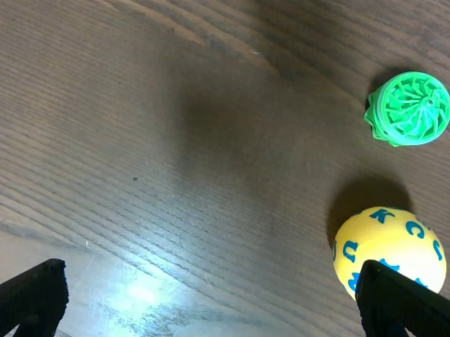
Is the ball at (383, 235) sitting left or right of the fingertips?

right

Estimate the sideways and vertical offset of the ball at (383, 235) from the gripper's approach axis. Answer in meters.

right by 0.105 m and down by 0.041 m

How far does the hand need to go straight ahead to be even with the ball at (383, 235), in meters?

0.073 m

